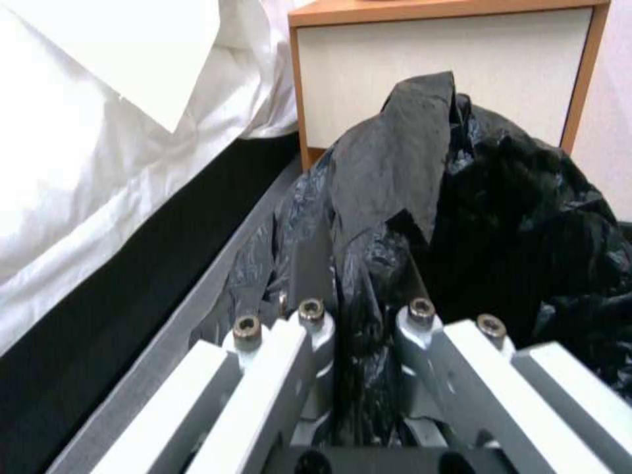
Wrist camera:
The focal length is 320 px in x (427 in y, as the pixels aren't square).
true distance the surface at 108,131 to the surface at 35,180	66 mm.
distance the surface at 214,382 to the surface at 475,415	61 mm.
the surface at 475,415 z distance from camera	73 mm.
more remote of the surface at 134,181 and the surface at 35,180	The surface at 134,181.
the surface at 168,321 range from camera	437 mm.
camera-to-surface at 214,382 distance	76 mm.
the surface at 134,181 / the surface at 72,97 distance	83 mm.
